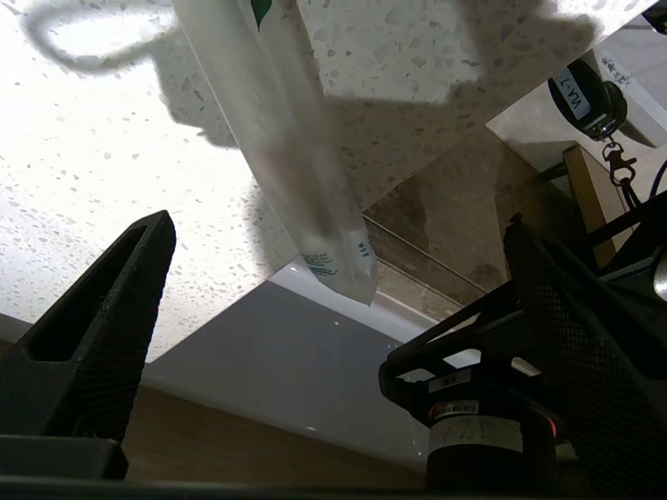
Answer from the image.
Which is nearer in depth, the surface at (638, 262) or the surface at (126, 276)?
[A] the surface at (638, 262)
[B] the surface at (126, 276)
B

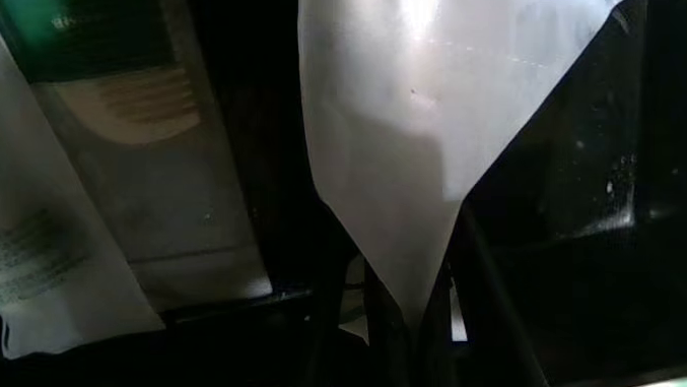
Which is nearer in depth, the surface at (79, 7) or the surface at (212, 259)?
[A] the surface at (212, 259)
[B] the surface at (79, 7)
B

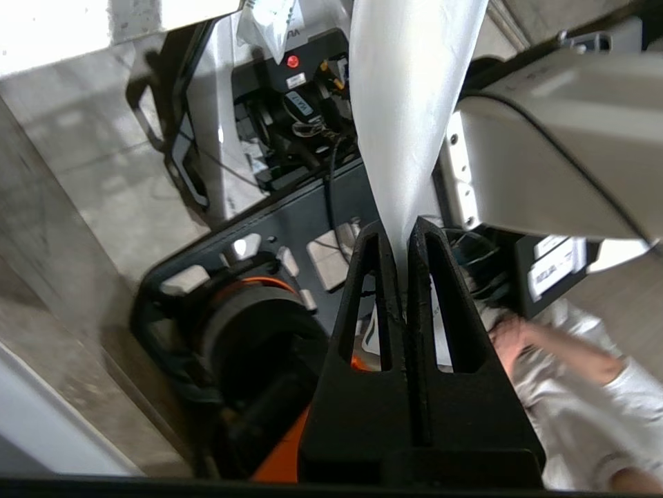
Which is nearer in depth, the long translucent sachet at (409, 104) or the surface at (265, 212)?
[A] the surface at (265, 212)
[B] the long translucent sachet at (409, 104)
B

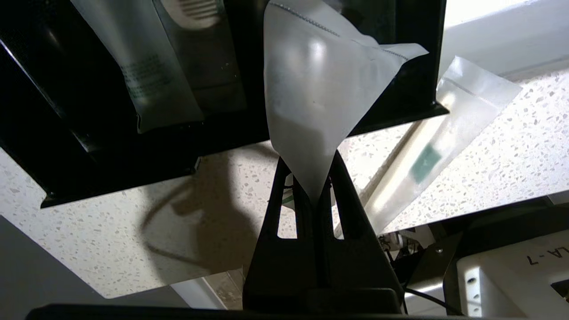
Which is nearer in depth, the surface at (216, 44) or the surface at (465, 271)?
[A] the surface at (465, 271)
[B] the surface at (216, 44)
B

